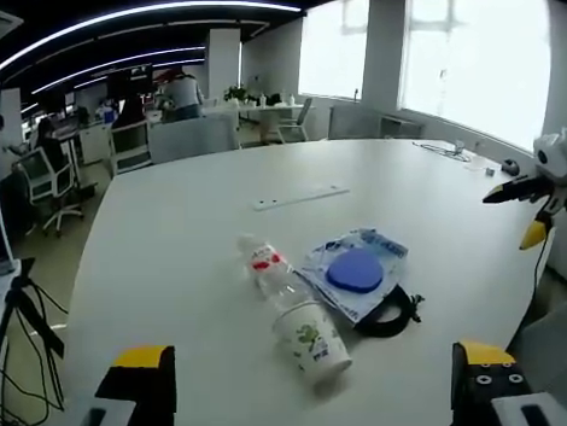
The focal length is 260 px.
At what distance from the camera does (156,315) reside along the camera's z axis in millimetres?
329

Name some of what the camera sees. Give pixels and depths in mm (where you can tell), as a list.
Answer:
- thin white strip (300, 197): 681 mm
- white table (198, 275): 412 mm
- paper cup (313, 342): 239 mm
- blue disc (355, 273): 356 mm
- clear plastic bottle (264, 266)
- coiled black cable (389, 315)

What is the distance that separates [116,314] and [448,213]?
2.695 feet

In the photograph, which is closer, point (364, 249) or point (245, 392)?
point (245, 392)

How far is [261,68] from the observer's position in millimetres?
5577

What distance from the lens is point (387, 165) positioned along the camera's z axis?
986 mm

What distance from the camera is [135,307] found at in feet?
1.11

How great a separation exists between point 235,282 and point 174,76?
2.73 m

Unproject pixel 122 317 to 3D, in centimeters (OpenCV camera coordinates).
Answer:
(-25.9, 15.4, 31.6)

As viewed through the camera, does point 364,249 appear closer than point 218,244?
Yes

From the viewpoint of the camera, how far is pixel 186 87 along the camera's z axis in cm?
229.9

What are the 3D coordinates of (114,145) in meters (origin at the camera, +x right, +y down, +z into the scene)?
(-1.727, -0.714, 2.096)

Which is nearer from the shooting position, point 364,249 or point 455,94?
point 364,249

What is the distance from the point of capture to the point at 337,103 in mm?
3630

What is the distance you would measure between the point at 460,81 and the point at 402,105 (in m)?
0.85

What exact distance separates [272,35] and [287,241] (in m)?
6.12

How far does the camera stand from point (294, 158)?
39.89 inches

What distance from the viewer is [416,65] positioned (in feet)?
7.59
